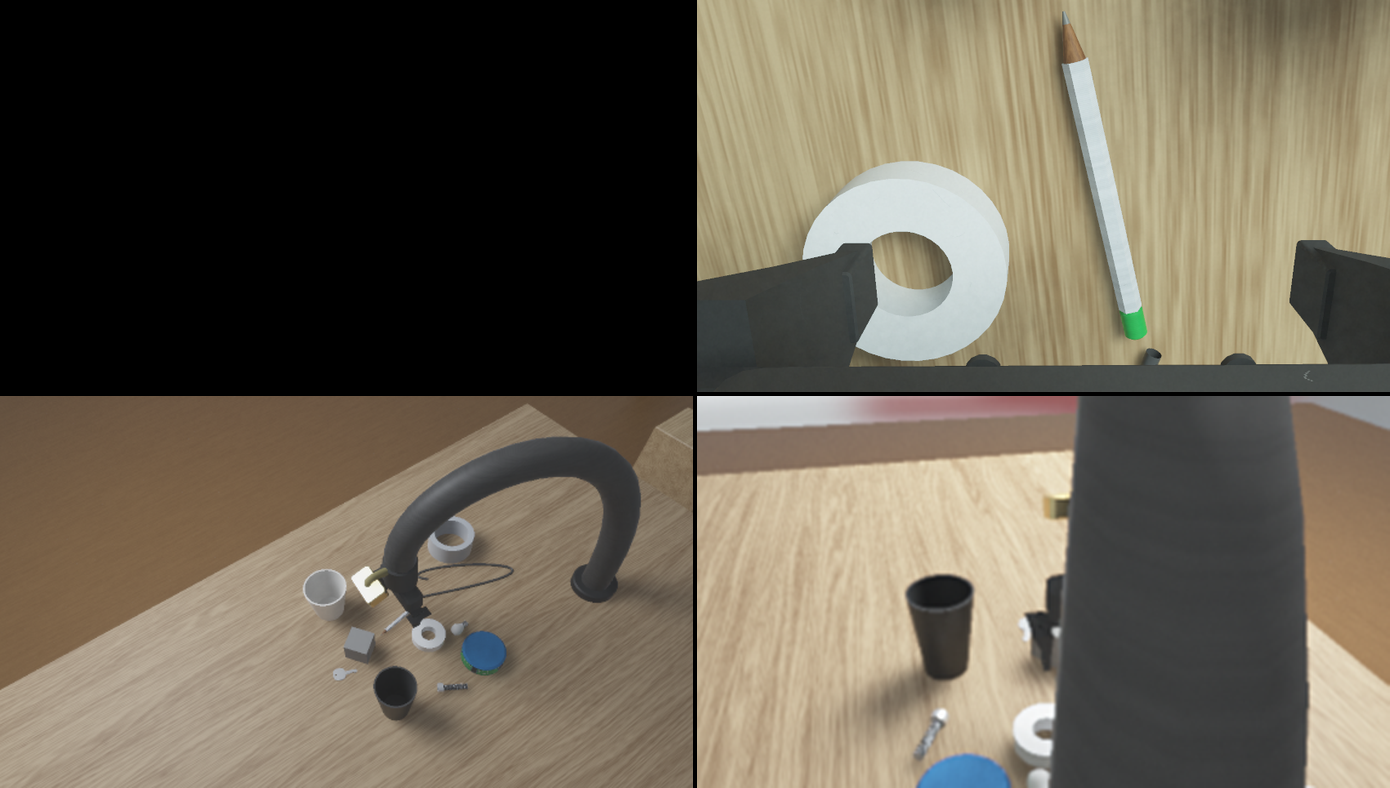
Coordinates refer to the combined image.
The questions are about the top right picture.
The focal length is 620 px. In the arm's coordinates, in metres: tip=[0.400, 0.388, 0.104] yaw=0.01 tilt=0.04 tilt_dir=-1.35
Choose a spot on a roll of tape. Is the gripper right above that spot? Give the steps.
Roll of tape: at (936, 217)
Where the gripper would land: (1068, 170)
Gap right in the picture ≈ -0.044 m
Gap up in the picture ≈ -0.010 m
Picture right, in the arm's axes = (cos(yaw), sin(yaw)) = (cos(0.01), sin(0.01)) = (1.000, 0.010)
Picture up, in the arm's axes = (-sin(yaw), cos(yaw)) = (-0.010, 1.000)
Move = gap right × picture right + gap up × picture up = -0.044 × (1.000, 0.010) + (-0.010) × (-0.010, 1.000) = (-0.044, -0.010) m
New position = tip + move = (0.400, 0.388) + (-0.044, -0.010) = (0.356, 0.378) m
Distance to move = √((-0.044)² + (-0.010)²) = 0.045 m
Lined up (within 0.02 m)? 0.045 ≥ 0.02, so no
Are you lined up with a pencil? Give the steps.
Pencil: at (1101, 182)
Where the gripper would land: (1068, 170)
Gap right in the picture ≈ 0.011 m
Gap up in the picture ≈ -0.002 m
Picture right, in the arm's axes = (cos(yaw), sin(yaw)) = (cos(0.01), sin(0.01)) = (1.000, 0.010)
Picture up, in the arm's axes = (-sin(yaw), cos(yaw)) = (-0.010, 1.000)
Move = gap right × picture right + gap up × picture up = 0.011 × (1.000, 0.010) + (-0.002) × (-0.010, 1.000) = (0.011, -0.002) m
New position = tip + move = (0.400, 0.388) + (0.011, -0.002) = (0.411, 0.386) m
Distance to move = √(0.011² + (-0.002)²) = 0.011 m
Lined up (within 0.02 m)? 0.011 < 0.02, so yes
